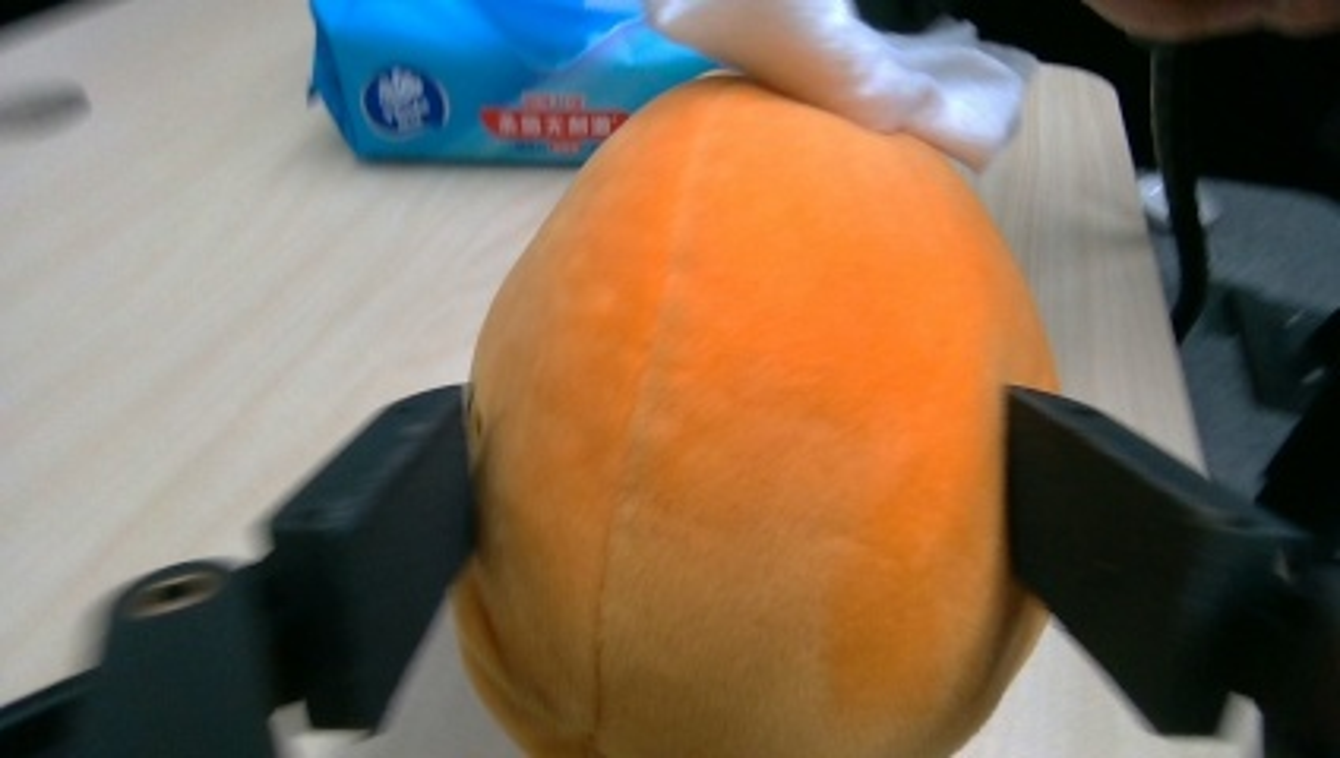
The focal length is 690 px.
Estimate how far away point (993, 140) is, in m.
0.124
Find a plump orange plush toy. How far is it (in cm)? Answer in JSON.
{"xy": [741, 595], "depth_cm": 7.2}
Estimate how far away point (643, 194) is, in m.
0.085
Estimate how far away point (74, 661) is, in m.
0.162
